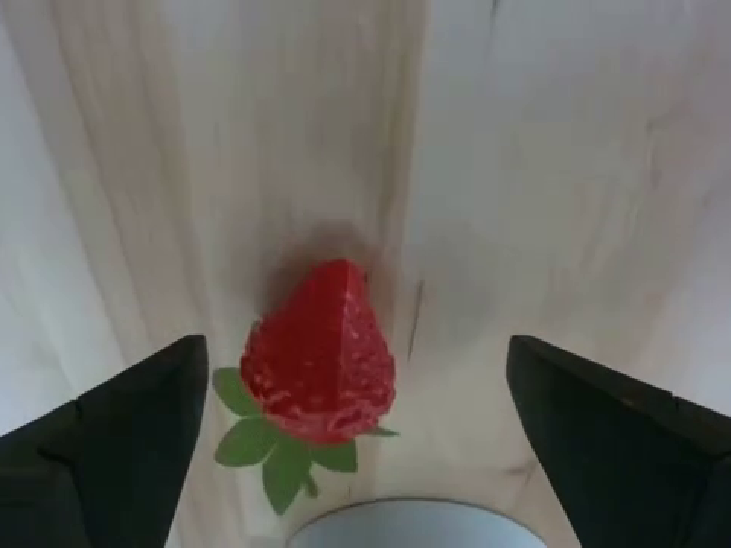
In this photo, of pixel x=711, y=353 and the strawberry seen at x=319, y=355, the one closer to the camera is the strawberry seen at x=319, y=355.
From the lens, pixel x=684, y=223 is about 3.9 inches away.
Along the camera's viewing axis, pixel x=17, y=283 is 4.4 inches out.
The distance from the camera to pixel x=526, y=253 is 4.1 inches.
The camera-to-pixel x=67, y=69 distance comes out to 3.3 inches.
